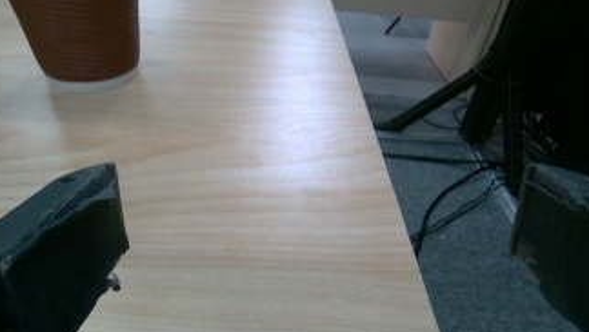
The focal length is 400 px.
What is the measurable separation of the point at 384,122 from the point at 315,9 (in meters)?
1.050

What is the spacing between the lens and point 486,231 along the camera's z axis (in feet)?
3.538

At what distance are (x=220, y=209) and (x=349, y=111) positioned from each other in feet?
0.391

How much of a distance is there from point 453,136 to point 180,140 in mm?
1355

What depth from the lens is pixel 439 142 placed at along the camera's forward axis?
138.0 centimetres

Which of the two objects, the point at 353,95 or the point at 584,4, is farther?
the point at 584,4

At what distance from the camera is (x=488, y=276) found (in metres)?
0.963

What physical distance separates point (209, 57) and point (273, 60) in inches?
1.97

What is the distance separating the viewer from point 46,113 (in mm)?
226

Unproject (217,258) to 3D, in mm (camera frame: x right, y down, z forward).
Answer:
(-31, 37, 158)

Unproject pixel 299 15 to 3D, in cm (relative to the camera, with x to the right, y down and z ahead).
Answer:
(0.5, -15.8, 40.9)

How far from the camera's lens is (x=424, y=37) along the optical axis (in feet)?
7.555

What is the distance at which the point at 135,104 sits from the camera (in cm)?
24.2

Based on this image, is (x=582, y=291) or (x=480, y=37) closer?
(x=582, y=291)

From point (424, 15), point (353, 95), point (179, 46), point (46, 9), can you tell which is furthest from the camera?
point (424, 15)

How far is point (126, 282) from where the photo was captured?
145mm

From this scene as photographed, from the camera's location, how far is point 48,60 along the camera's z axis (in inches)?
9.26

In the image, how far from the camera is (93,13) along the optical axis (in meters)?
0.218

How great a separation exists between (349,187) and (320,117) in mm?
67

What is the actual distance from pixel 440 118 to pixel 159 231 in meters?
1.495

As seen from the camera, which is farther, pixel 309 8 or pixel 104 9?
pixel 309 8

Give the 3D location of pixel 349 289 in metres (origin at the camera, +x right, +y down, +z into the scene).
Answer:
(0.021, 0.047, 0.152)

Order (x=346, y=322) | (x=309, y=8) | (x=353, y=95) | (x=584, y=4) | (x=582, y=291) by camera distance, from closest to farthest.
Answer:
(x=582, y=291), (x=346, y=322), (x=353, y=95), (x=309, y=8), (x=584, y=4)
